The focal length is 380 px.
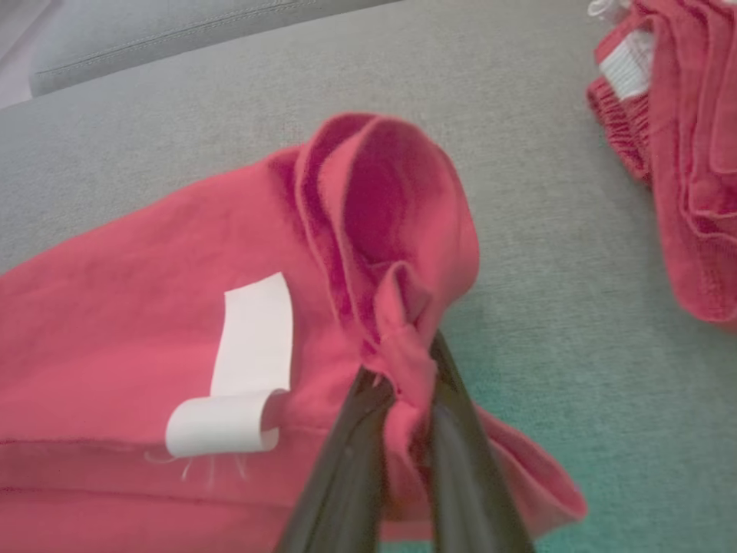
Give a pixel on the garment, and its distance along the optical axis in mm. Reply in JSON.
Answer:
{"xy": [104, 307], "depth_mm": 144}

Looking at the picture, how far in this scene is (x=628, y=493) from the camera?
4.32 inches

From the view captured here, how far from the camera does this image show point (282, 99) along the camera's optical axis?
252 mm

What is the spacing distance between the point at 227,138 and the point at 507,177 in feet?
0.54

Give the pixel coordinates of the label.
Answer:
(249,361)

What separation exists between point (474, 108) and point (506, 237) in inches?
3.58

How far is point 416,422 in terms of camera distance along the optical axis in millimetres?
72

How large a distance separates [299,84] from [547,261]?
199 millimetres

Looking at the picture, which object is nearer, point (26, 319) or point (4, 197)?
point (26, 319)

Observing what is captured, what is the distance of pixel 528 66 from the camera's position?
0.23m

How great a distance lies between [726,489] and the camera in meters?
0.10

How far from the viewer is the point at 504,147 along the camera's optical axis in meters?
0.19

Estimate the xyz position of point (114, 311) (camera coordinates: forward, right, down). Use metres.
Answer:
(0.143, -0.092, 0.013)

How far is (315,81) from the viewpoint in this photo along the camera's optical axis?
0.852ft

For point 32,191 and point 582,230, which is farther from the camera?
point 32,191

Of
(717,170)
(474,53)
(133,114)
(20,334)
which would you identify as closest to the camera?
(717,170)

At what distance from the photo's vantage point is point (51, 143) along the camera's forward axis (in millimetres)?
290

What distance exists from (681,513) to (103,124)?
1.267ft

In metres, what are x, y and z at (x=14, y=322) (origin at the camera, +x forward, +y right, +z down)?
(0.153, -0.137, 0.018)
